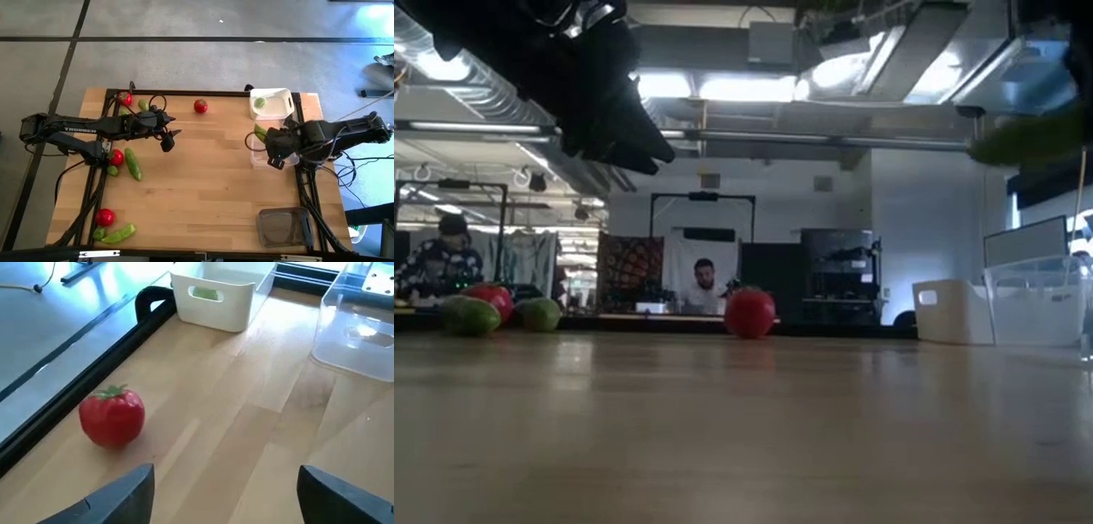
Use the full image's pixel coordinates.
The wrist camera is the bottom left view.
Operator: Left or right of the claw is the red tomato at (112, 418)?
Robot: Left.
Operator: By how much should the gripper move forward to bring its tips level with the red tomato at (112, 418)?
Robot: 0.185 metres.
